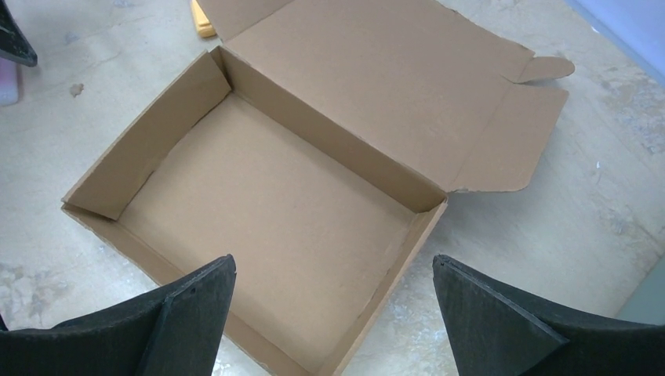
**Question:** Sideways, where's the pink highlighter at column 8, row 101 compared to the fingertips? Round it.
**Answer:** left: 35 cm

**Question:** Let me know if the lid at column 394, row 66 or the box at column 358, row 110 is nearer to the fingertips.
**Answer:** the box

